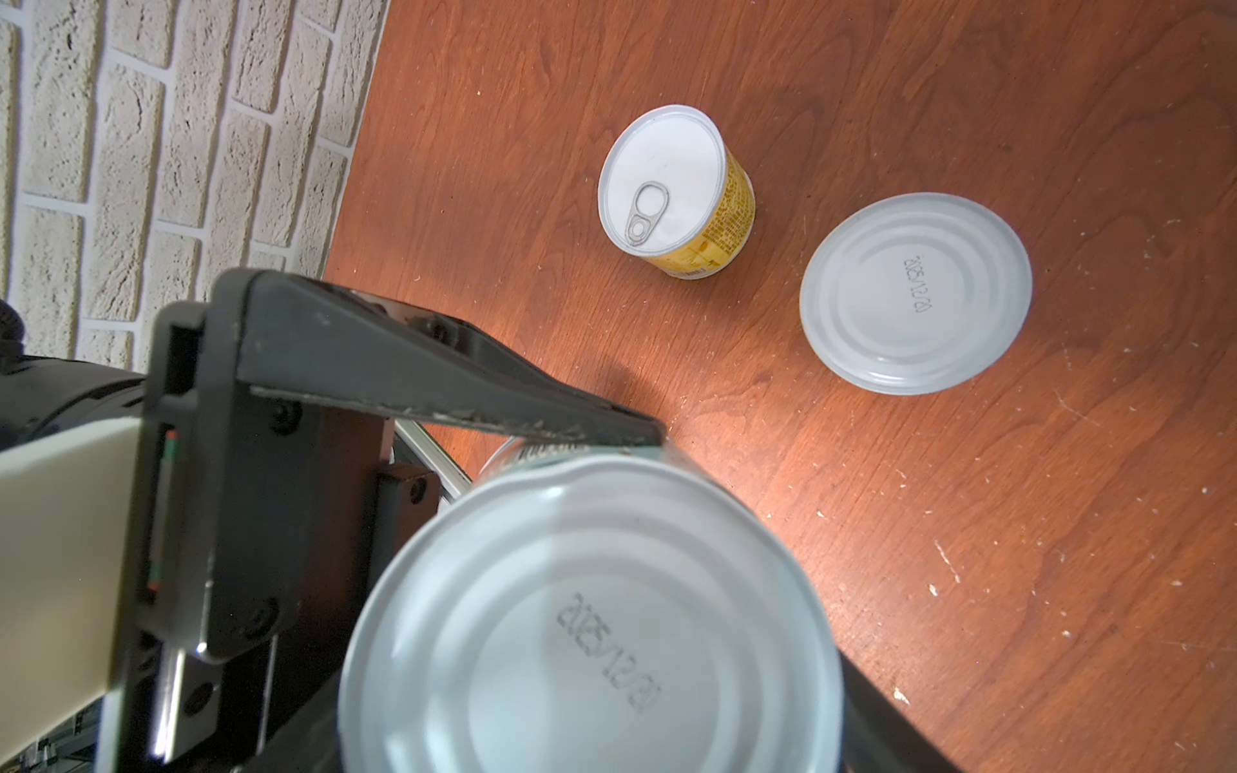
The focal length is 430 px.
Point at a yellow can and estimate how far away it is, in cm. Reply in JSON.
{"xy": [676, 197], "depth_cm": 23.1}
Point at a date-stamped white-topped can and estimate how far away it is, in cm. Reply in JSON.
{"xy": [594, 623], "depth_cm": 6.6}
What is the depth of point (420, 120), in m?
0.46
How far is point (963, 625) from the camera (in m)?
0.21
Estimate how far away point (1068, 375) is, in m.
0.19
